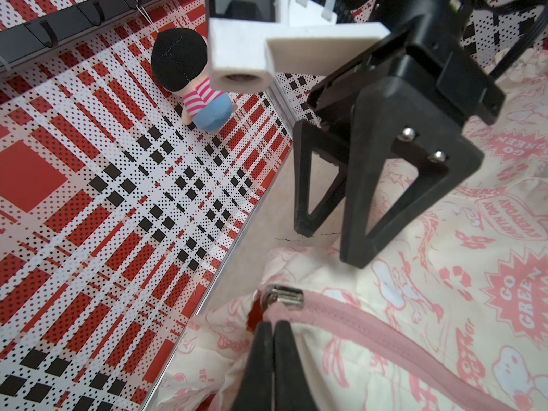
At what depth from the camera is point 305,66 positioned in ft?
0.435

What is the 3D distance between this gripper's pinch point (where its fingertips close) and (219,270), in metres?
0.479

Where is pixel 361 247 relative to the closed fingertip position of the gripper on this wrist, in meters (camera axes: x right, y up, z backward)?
(0.045, 0.030, -0.022)

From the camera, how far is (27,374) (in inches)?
12.52

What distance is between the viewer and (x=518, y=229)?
7.10 inches

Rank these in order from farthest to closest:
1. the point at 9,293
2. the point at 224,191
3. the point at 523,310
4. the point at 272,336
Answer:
the point at 224,191
the point at 9,293
the point at 523,310
the point at 272,336

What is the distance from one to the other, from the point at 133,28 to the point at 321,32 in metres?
0.501

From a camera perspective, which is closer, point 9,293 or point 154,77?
point 9,293

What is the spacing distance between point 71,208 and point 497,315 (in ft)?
1.693

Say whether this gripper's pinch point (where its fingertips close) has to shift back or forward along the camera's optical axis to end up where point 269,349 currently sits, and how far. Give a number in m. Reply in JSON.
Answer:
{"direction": "back", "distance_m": 0.018}

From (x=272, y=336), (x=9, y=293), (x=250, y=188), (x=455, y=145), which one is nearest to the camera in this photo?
(x=272, y=336)

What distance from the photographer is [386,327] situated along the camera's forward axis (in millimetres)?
112

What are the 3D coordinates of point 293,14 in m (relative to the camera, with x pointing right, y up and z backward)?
(0.009, 0.083, -0.107)

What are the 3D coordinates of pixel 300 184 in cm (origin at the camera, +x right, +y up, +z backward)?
(1.9, 1.5, -17.0)

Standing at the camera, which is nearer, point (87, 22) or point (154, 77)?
point (87, 22)

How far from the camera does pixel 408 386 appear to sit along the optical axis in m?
0.106

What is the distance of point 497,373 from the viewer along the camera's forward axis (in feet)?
0.462

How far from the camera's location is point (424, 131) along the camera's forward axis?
0.332 ft

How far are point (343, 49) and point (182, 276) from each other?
500 mm

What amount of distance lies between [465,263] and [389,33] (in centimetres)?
15.9

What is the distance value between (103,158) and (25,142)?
0.307ft

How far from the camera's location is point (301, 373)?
68 mm

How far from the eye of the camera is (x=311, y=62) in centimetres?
12.8

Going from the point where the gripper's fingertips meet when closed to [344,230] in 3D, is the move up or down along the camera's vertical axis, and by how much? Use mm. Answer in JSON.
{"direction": "up", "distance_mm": 38}

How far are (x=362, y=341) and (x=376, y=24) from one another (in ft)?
0.459

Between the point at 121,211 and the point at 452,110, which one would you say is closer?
the point at 452,110

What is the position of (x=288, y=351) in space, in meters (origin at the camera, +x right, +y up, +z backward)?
(0.005, -0.045, -0.077)
